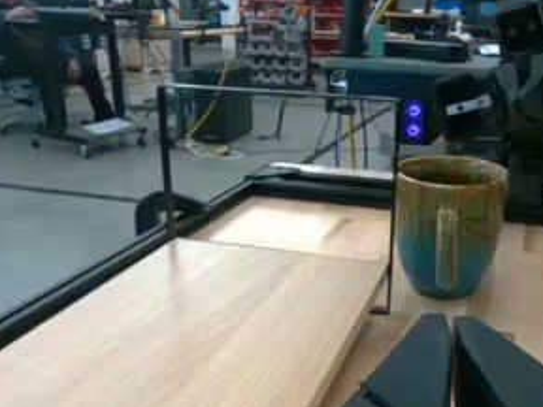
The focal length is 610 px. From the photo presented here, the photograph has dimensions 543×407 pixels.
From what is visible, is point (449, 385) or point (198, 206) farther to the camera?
point (198, 206)

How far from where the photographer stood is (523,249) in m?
0.61

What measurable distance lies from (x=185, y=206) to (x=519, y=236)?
38.1 centimetres

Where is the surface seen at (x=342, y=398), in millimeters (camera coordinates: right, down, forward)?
(46, 127, 391)

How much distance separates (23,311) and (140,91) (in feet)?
14.09

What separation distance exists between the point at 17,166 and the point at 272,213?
343.0 centimetres

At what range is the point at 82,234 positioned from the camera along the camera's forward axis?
9.314 feet

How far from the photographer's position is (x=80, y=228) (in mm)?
2915

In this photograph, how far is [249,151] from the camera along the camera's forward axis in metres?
3.93

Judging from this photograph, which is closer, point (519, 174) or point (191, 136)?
point (519, 174)

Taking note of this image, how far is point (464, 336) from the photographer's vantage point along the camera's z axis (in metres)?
0.09

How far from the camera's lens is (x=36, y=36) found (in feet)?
13.55

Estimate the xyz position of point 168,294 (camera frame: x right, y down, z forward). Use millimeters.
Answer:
(-71, 66, 458)

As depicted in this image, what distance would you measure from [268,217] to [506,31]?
347mm

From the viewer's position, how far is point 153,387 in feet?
1.16

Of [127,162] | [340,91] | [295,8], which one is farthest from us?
[295,8]

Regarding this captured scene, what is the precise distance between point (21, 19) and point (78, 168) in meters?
0.98

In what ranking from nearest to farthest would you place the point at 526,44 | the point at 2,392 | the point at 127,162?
the point at 2,392, the point at 526,44, the point at 127,162

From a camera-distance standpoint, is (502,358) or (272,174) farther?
(272,174)

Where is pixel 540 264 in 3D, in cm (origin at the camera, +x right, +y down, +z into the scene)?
(26.7, 6.1, 57.1)

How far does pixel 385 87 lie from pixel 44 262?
1.89 m

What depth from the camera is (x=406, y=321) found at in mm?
483

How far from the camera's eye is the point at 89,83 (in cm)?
426.5
